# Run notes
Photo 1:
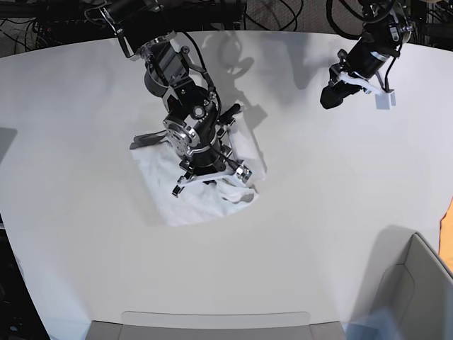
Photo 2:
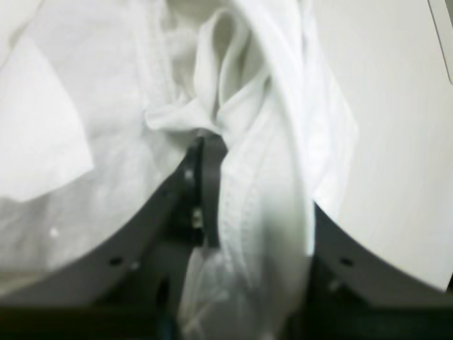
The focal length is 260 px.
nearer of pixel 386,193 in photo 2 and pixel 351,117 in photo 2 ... pixel 351,117 in photo 2
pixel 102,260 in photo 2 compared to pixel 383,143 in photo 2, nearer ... pixel 102,260 in photo 2
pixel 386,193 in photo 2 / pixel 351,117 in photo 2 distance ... 12.9 cm
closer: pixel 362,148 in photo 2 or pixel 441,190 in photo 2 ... pixel 362,148 in photo 2
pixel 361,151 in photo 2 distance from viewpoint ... 29.1 cm
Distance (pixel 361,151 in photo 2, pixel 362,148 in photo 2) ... 0.3 cm
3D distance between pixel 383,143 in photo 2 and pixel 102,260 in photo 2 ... 34.6 cm
